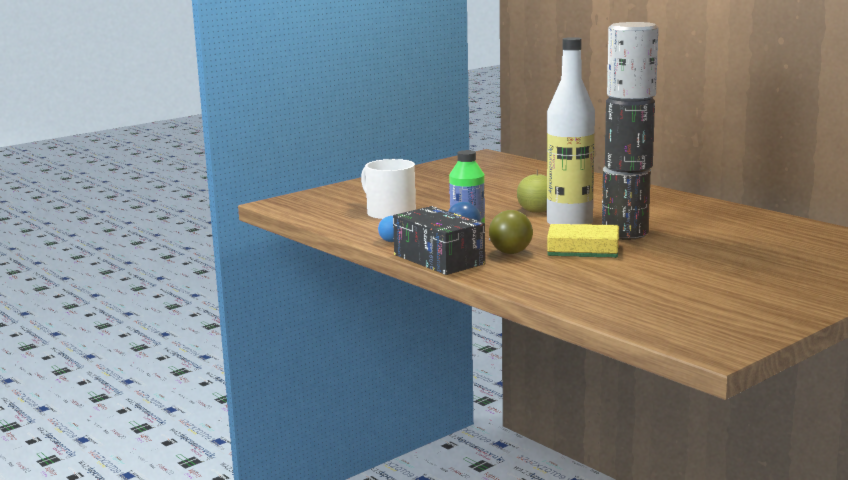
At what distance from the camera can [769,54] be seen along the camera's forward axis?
6.196 ft

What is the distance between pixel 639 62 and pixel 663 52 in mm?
413

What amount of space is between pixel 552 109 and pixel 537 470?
0.960 m

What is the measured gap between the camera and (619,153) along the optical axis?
170.8 centimetres

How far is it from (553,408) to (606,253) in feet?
2.922

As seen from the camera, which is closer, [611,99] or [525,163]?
[611,99]

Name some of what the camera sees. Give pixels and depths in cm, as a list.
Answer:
- bottle (570, 144): 178.7 cm

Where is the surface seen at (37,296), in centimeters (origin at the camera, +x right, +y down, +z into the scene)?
(-124.1, 18.1, 359.6)

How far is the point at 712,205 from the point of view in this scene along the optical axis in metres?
1.928

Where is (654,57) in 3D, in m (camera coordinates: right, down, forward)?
(0.345, -0.274, 1.678)

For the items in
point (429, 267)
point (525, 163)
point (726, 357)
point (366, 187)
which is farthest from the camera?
point (525, 163)

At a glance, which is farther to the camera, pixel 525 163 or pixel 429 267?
pixel 525 163

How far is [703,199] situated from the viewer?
1.966m

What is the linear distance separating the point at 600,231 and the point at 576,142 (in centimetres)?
17.0

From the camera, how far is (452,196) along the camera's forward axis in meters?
1.828

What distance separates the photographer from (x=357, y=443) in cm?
242.1

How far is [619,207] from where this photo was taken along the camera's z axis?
173.9 cm

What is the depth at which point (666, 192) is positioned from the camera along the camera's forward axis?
6.619 feet
